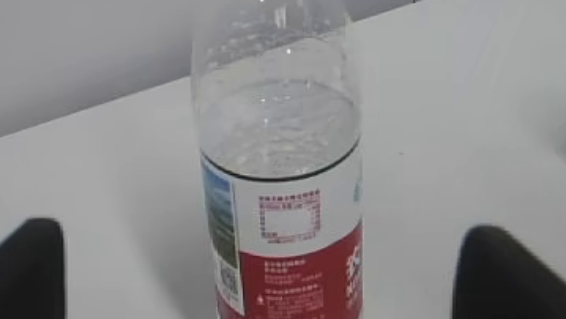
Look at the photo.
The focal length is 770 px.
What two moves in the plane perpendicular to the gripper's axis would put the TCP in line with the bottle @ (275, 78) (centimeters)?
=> right: 0.4 centimeters / down: 2.4 centimeters
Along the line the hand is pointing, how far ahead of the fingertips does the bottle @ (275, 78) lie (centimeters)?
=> 12.9 centimeters
